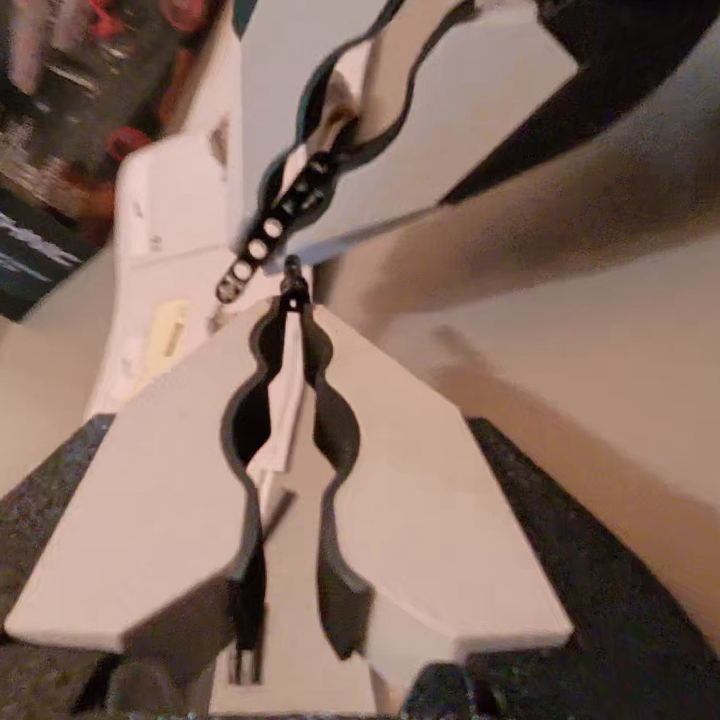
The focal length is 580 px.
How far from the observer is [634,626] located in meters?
0.069

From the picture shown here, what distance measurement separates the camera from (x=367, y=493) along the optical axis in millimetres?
83

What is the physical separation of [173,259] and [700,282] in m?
0.209

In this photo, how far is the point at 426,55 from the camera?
127mm

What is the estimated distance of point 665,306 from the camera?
0.162 m

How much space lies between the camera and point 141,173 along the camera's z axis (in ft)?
0.930

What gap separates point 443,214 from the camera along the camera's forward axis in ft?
0.699

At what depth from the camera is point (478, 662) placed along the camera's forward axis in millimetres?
64

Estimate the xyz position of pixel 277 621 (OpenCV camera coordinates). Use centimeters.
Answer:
(-2.8, 8.3, 18.0)

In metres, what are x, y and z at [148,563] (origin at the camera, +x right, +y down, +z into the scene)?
(-0.027, 0.025, 0.069)

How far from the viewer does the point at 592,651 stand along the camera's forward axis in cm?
6.6

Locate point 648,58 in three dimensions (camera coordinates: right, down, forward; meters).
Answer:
(0.054, -0.058, 0.119)

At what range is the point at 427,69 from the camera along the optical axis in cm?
12.8

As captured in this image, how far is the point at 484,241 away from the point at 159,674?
17.0 centimetres
